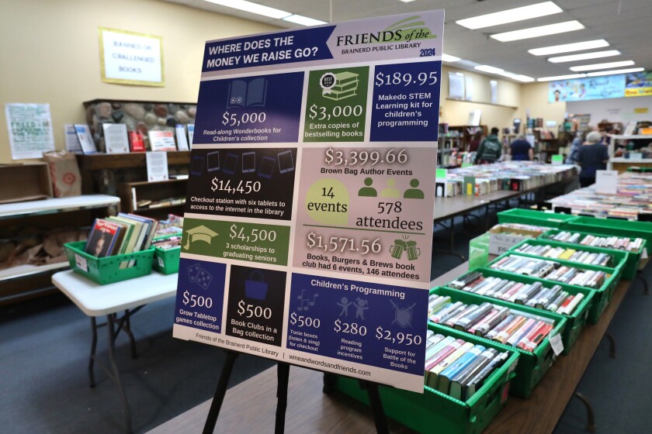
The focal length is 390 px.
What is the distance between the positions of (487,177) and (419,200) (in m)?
5.40

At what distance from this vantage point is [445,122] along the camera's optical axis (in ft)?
33.1

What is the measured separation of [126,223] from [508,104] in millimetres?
13801

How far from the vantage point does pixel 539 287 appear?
1.87 meters

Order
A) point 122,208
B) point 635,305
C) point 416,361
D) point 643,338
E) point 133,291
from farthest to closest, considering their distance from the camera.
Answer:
1. point 122,208
2. point 635,305
3. point 643,338
4. point 133,291
5. point 416,361

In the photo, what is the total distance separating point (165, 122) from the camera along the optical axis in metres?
4.89

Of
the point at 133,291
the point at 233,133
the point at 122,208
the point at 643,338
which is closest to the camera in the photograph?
the point at 233,133

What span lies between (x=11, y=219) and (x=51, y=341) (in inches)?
65.6

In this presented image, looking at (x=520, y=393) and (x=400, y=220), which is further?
(x=520, y=393)

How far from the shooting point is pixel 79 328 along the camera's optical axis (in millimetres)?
3332

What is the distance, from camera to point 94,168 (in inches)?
166

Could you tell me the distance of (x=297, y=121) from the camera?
1.08 metres

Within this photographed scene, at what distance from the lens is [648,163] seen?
6.14 m

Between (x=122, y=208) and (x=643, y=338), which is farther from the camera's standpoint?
(x=122, y=208)

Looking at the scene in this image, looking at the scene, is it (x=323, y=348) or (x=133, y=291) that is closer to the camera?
(x=323, y=348)

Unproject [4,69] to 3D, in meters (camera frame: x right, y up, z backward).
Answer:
(-3.19, 1.46, -3.91)

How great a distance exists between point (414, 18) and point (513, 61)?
33.2ft

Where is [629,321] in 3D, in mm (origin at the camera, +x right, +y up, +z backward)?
(2598, -893, -3377)

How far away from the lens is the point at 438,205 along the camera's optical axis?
14.7 feet

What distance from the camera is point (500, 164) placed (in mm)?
8156

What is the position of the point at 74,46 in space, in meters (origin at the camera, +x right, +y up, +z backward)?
(-2.76, 1.87, -4.34)

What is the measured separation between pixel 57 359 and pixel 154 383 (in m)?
0.88

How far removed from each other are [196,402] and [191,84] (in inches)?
175
